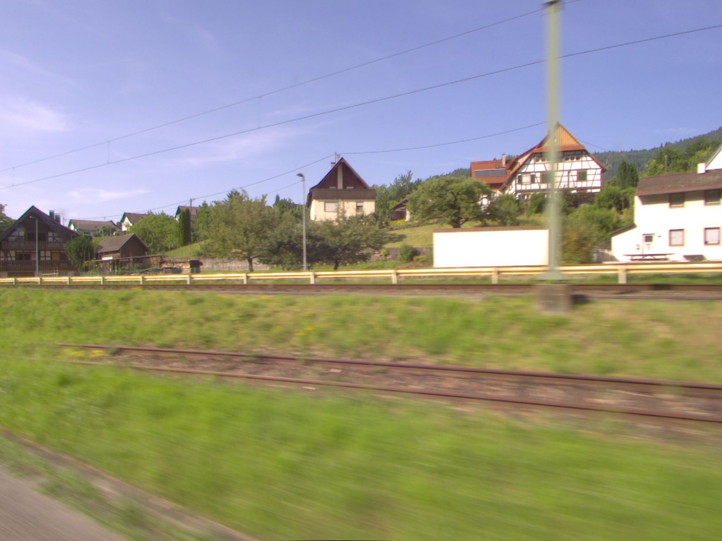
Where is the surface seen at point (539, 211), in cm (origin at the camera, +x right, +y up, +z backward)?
(2123, 673, -5427)

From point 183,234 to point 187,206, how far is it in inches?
183

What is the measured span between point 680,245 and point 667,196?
359 centimetres

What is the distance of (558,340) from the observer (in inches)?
306

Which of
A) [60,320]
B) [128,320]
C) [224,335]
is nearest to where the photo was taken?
[224,335]

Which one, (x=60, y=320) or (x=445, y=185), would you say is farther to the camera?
(x=445, y=185)

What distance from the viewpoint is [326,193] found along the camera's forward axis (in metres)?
62.1

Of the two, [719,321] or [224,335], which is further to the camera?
[224,335]

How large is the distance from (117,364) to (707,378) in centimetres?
833

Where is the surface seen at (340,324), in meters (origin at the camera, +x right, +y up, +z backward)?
(-0.44, -1.08, -9.20)

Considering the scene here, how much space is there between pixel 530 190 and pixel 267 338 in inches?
2301

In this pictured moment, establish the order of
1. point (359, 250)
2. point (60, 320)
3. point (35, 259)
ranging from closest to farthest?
1. point (60, 320)
2. point (359, 250)
3. point (35, 259)

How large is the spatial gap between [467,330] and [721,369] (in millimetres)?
3629

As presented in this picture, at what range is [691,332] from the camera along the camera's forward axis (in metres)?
7.42

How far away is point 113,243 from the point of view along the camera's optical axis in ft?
185

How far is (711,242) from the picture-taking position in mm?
33027

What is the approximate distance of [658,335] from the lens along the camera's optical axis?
7553 mm

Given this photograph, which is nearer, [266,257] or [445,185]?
[266,257]

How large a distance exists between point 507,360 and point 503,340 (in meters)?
0.68

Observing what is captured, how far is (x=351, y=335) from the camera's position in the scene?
8.74m

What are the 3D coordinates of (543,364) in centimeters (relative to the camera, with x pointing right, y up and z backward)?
(290, -146, -725)

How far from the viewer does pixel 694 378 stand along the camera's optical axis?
6339 mm

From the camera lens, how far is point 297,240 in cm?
3007
